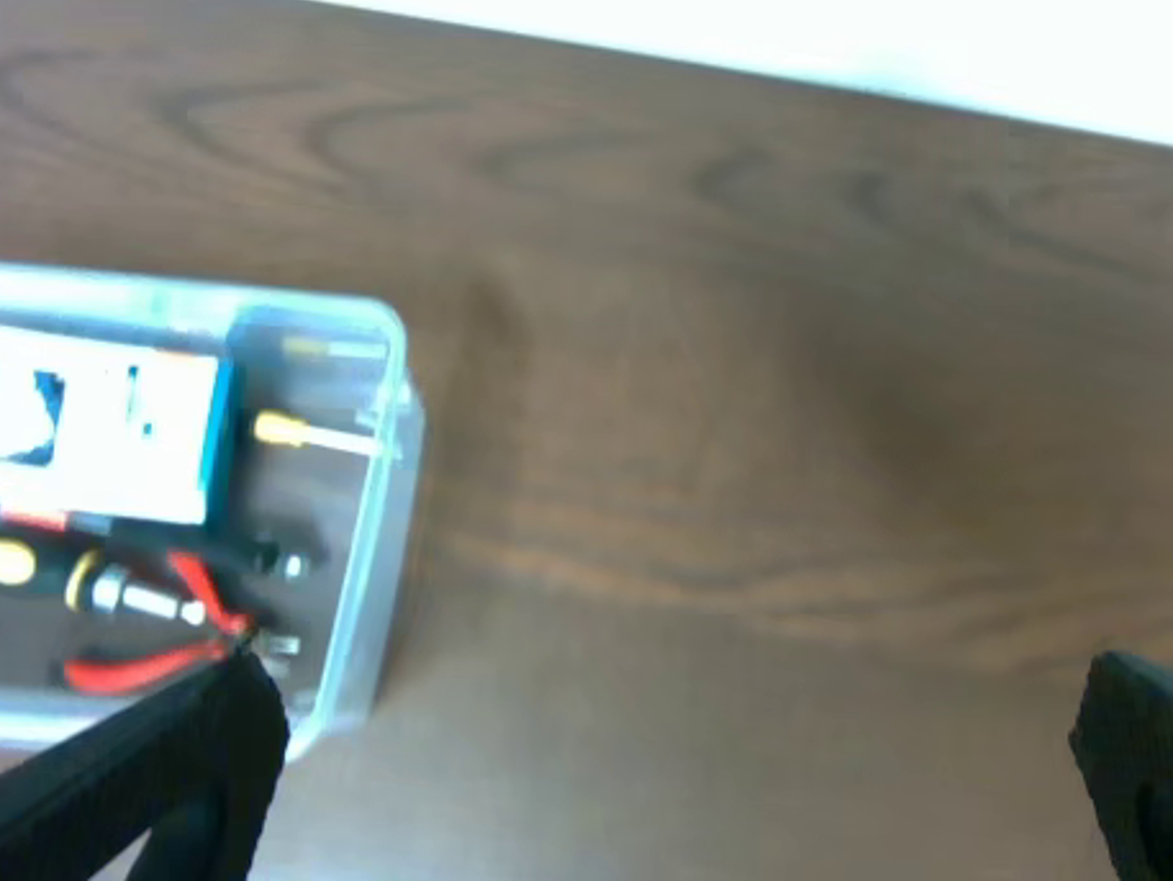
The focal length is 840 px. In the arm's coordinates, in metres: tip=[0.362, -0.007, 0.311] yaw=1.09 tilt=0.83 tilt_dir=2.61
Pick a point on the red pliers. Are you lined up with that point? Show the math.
Red pliers: at (101, 676)
Going straight down, the gripper lands at: (639, 756)
Gap right in the picture ≈ -0.250 m
Gap up in the picture ≈ 0.032 m
Picture right, in the arm's axes = (cos(yaw), sin(yaw)) = (cos(1.09), sin(1.09)) = (0.462, 0.887)
Picture up, in the arm's axes = (-sin(yaw), cos(yaw)) = (-0.887, 0.462)
Move = gap right · picture right + gap up · picture up = -0.250 · (0.462, 0.887) + 0.032 · (-0.887, 0.462) = (-0.144, -0.207) m
New position = tip + move = (0.362, -0.007) + (-0.144, -0.207) = (0.218, -0.214) m
Length of the move = √((-0.144)² + (-0.207)²) = 0.252 m
Lined up (within 0.02 m)? 0.252 ≥ 0.02, so no
